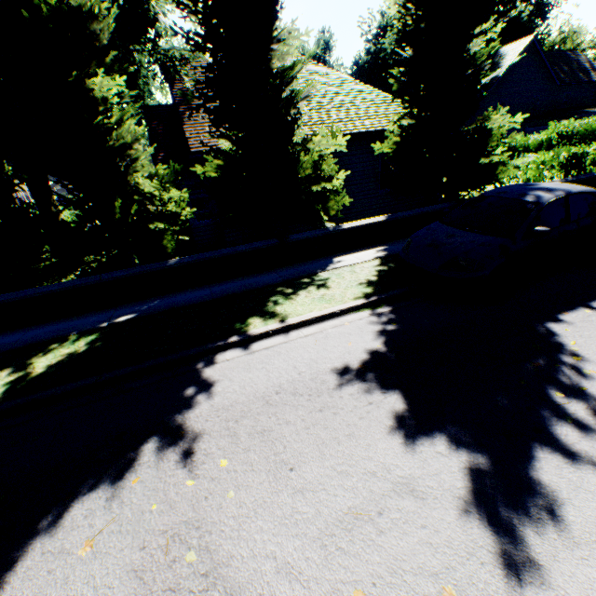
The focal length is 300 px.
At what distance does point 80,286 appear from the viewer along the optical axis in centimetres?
708

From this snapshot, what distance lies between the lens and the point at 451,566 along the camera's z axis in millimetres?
2129

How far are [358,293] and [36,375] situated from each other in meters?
5.86

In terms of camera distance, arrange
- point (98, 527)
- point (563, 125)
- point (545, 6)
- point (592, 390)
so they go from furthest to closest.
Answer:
point (545, 6) → point (563, 125) → point (592, 390) → point (98, 527)

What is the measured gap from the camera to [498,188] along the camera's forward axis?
6488 mm

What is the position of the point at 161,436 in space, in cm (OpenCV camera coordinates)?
(-163, 165, 355)

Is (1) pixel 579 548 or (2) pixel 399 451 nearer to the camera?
(1) pixel 579 548

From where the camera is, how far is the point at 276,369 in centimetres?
445

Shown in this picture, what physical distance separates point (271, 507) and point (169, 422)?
5.89 ft

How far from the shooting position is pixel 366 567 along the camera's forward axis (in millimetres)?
2184

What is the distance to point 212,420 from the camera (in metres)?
3.68

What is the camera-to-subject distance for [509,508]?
2.41 metres

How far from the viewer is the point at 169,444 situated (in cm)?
343

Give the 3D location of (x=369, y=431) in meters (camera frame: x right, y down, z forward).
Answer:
(0.78, 1.45, 3.24)

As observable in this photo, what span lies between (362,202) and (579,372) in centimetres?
1100

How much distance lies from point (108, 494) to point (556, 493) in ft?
13.3

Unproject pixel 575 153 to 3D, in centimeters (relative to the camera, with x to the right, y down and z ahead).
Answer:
(1116, -582, 1197)

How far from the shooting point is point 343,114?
12383mm

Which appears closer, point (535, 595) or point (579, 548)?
point (535, 595)

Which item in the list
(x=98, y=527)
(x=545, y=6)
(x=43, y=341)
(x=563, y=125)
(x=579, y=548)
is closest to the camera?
(x=579, y=548)

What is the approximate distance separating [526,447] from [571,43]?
62705 mm

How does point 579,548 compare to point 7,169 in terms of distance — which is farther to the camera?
point 7,169

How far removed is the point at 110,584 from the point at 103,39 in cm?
983
